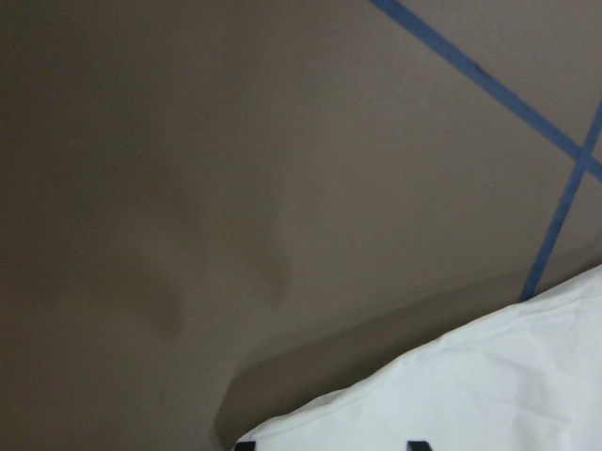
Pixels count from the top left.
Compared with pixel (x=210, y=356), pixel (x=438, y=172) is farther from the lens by 1.3 in.
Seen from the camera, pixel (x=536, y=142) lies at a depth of 10.4 in.
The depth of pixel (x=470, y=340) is 10.1 in.
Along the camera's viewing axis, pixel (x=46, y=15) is 6.7 in out.
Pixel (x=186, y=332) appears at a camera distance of 8.0 in.
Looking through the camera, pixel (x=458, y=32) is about 9.4 in away.
